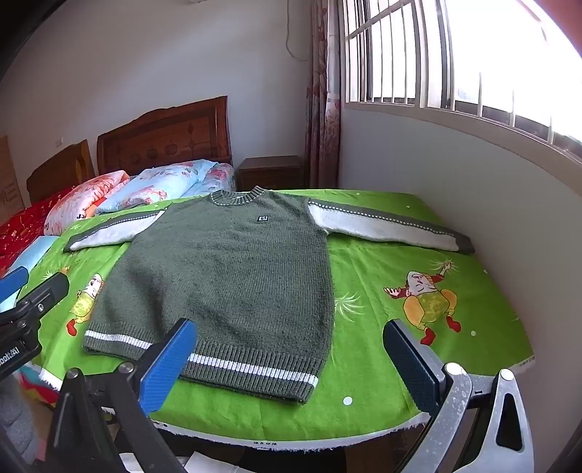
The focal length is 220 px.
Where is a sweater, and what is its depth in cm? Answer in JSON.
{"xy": [241, 265], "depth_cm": 37.2}
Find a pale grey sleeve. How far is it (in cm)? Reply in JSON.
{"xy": [360, 222], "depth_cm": 47.2}
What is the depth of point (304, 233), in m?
0.447
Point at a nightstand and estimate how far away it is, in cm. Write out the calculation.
Pixel: (275, 173)
Endpoints: (236, 174), (304, 171)
Apparent size = √((304 - 236)² + (174 - 171)²) = 68 px
Real size ≈ 54.6 cm
Distance = focal length · real size / apparent size = 220 · 54.6 / 68 = 176.6 cm
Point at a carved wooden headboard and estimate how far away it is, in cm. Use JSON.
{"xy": [188, 132], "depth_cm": 162.3}
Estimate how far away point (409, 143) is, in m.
0.612
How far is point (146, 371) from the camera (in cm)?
6.2
